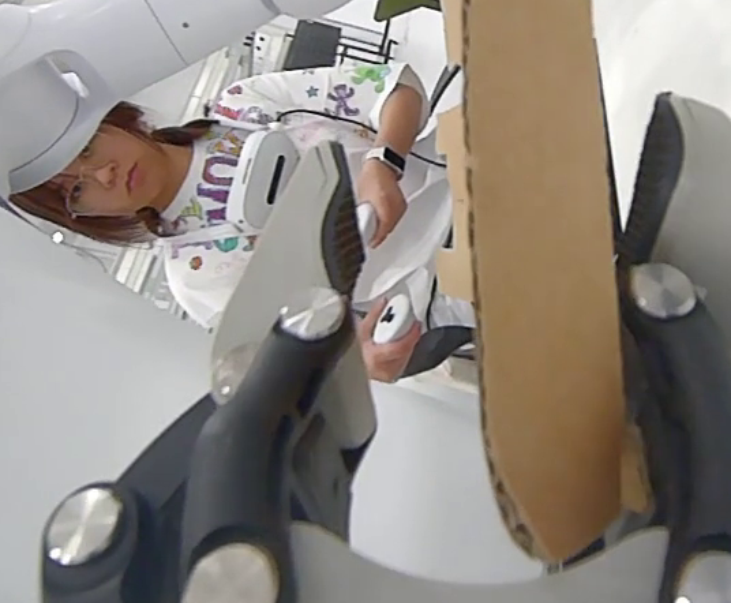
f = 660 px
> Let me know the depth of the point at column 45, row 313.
430 millimetres
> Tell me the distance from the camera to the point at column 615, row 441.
87 millimetres
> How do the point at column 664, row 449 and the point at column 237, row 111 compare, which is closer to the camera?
The point at column 664, row 449
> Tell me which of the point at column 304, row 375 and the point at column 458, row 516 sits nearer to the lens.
The point at column 304, row 375
